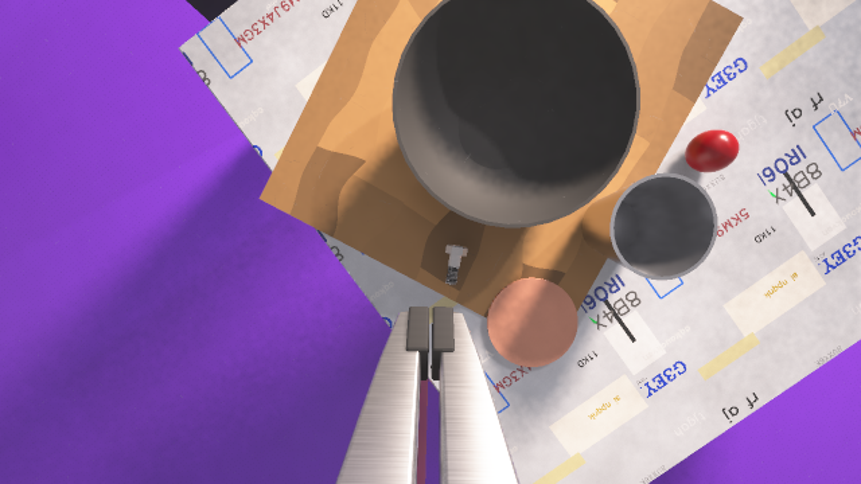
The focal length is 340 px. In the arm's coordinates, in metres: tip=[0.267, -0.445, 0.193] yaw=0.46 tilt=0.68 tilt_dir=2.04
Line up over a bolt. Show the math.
Bolt: at (454, 262)
Going straight down, the gripper lands at: (431, 255)
Offset right in the image ≈ 0.022 m
Offset up in the image ≈ -0.005 m
Image right, in the arm's axes = (cos(yaw), sin(yaw)) = (cos(0.46), sin(0.46)) = (0.896, 0.444)
Image up, in the arm's axes = (-sin(yaw), cos(yaw)) = (-0.444, 0.896)
Move = offset right × image right + offset up × image up = 0.022 × (0.896, 0.444) + (-0.005) × (-0.444, 0.896) = (0.022, 0.005) m
Goal = tip + move = (0.267, -0.445) + (0.022, 0.005) = (0.289, -0.440) m
Distance to move = √(0.022² + 0.005²) = 0.023 m
Already lined up (within 0.02 m)? 0.023 ≥ 0.02, so no
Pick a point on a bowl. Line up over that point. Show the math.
Bowl: at (515, 106)
Going straight down, the gripper lands at: (431, 255)
Offset right in the image ≈ 0.080 m
Offset up in the image ≈ 0.150 m
Image right, in the arm's axes = (cos(yaw), sin(yaw)) = (cos(0.46), sin(0.46)) = (0.896, 0.444)
Image up, in the arm's axes = (-sin(yaw), cos(yaw)) = (-0.444, 0.896)
Move = offset right × image right + offset up × image up = 0.080 × (0.896, 0.444) + 0.150 × (-0.444, 0.896) = (0.005, 0.170) m
Goal = tip + move = (0.267, -0.445) + (0.005, 0.170) = (0.272, -0.275) m
Distance to move = √(0.005² + 0.170²) = 0.170 m
Already lined up (within 0.02 m)? 0.170 ≥ 0.02, so no
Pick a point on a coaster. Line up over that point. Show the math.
Coaster: at (532, 321)
Going straight down, the gripper lands at: (431, 255)
Offset right in the image ≈ 0.104 m
Offset up in the image ≈ -0.066 m
Image right, in the arm's axes = (cos(yaw), sin(yaw)) = (cos(0.46), sin(0.46)) = (0.896, 0.444)
Image up, in the arm's axes = (-sin(yaw), cos(yaw)) = (-0.444, 0.896)
Move = offset right × image right + offset up × image up = 0.104 × (0.896, 0.444) + (-0.066) × (-0.444, 0.896) = (0.122, -0.013) m
Goal = tip + move = (0.267, -0.445) + (0.122, -0.013) = (0.389, -0.458) m
Distance to move = √(0.122² + (-0.013)²) = 0.123 m
Already lined up (within 0.02 m)? 0.123 ≥ 0.02, so no
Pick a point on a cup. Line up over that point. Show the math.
Cup: at (654, 226)
Going straight down, the gripper lands at: (431, 255)
Offset right in the image ≈ 0.211 m
Offset up in the image ≈ 0.035 m
Image right, in the arm's axes = (cos(yaw), sin(yaw)) = (cos(0.46), sin(0.46)) = (0.896, 0.444)
Image up, in the arm's axes = (-sin(yaw), cos(yaw)) = (-0.444, 0.896)
Move = offset right × image right + offset up × image up = 0.211 × (0.896, 0.444) + 0.035 × (-0.444, 0.896) = (0.174, 0.125) m
Goal = tip + move = (0.267, -0.445) + (0.174, 0.125) = (0.441, -0.320) m
Distance to move = √(0.174² + 0.125²) = 0.214 m
Already lined up (within 0.02 m)? 0.214 ≥ 0.02, so no
